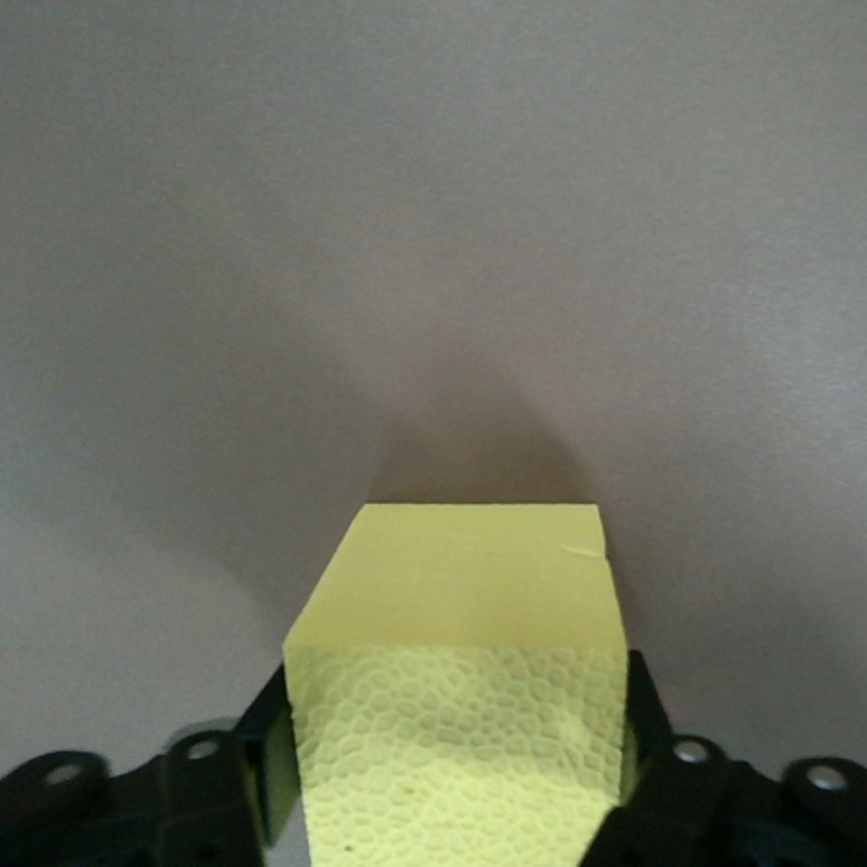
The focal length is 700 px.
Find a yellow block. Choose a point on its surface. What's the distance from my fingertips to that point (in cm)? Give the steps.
Where the fingertips would meet: pixel (465, 705), depth ~ 16.4 cm
Yellow block: pixel (454, 651), depth ~ 12.4 cm
Ahead = object depth - fingertip depth = 12.4 - 16.4 = -4.0 cm
Right of the fingertips ~ 0.0 cm
Down from the fingertips ~ -2.5 cm
Total distance = sqrt(ahead**2 + right**2 + down**2) = sqrt((-4.0)**2 + 0.0**2 + (-2.5)**2) = 4.7 cm
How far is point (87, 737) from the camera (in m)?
0.207
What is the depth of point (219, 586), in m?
0.189
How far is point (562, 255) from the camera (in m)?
0.160
